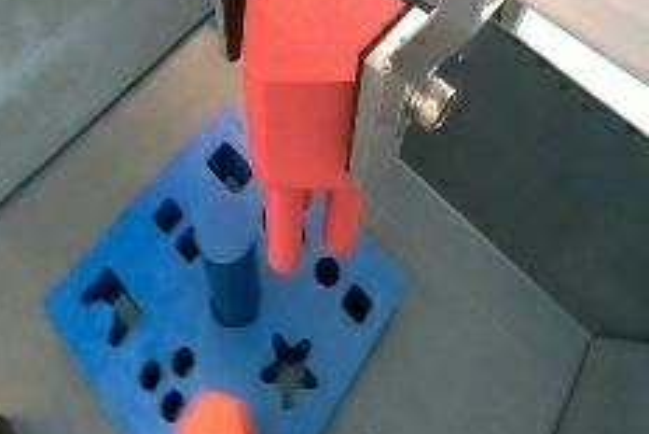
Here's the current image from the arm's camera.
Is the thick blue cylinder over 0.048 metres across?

No.

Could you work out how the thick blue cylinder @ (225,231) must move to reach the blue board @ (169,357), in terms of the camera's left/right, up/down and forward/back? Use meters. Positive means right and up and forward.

[-0.055, -0.084, 0.066]

